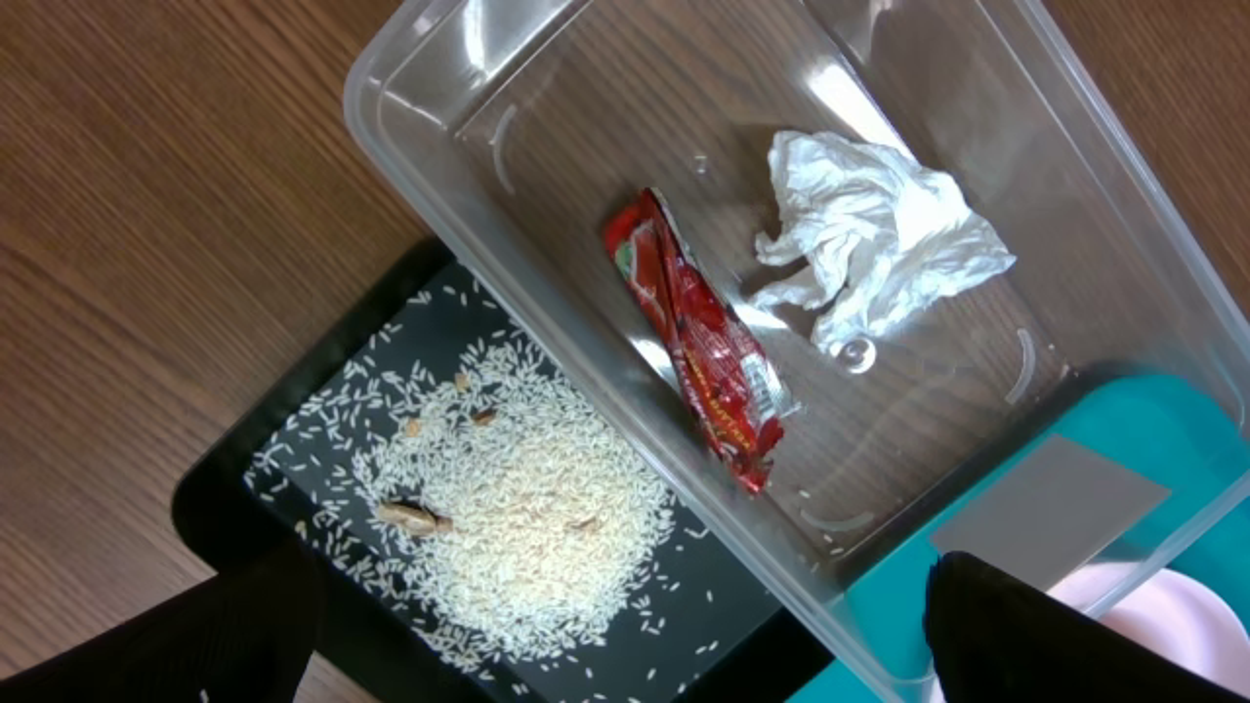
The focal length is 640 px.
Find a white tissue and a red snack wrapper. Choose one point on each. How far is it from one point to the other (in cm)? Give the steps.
White tissue: at (887, 233), depth ≈ 24.5 cm
Red snack wrapper: at (735, 393), depth ≈ 28.3 cm
Offset across the image ≈ 8.3 cm
Depth offset = 28.3 - 24.5 = 3.8 cm
Total distance = √(offset across the image² + depth offset²) = √(8.3² + 3.8²) = 9.1 cm
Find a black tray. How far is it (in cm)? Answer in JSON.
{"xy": [756, 670], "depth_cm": 33.1}
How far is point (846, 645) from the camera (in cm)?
24.2
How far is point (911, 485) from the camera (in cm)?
33.0
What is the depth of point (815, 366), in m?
0.31
